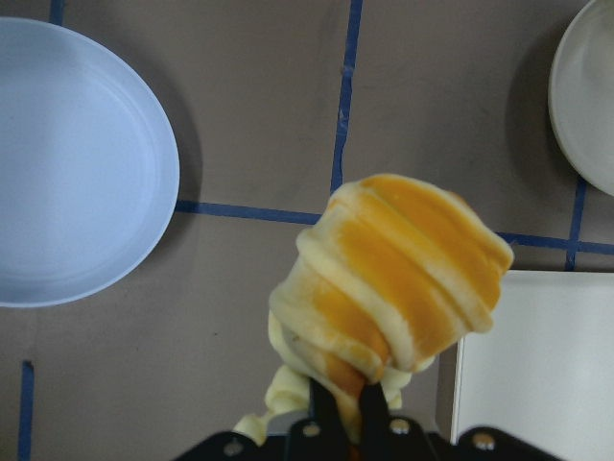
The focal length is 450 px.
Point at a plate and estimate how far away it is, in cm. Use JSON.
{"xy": [90, 160], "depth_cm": 36.1}
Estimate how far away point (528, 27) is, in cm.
40.7
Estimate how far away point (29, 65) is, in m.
0.34
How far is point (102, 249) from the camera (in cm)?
36.6
